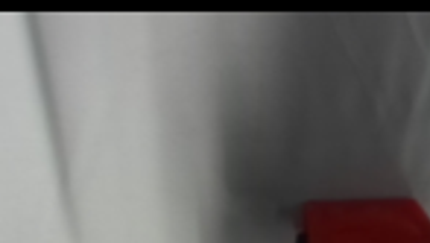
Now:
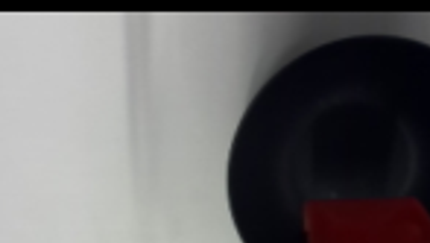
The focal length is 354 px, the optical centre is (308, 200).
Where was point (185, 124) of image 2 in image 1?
out of view
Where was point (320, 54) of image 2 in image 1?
out of view
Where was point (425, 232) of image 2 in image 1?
on the gripper
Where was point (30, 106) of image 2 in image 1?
out of view
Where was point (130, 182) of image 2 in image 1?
out of view
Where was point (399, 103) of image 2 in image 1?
out of view
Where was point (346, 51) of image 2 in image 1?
out of view
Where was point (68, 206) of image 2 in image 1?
out of view
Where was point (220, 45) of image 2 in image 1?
out of view
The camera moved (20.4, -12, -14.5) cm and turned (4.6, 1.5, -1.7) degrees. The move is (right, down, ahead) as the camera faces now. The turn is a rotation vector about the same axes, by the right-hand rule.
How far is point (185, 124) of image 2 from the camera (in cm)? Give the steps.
In image 1: out of view, so can't triangulate
Estimated depth: about 26.7 cm
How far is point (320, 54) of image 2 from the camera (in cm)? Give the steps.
In image 1: out of view, so can't triangulate
Estimated depth: about 21.7 cm
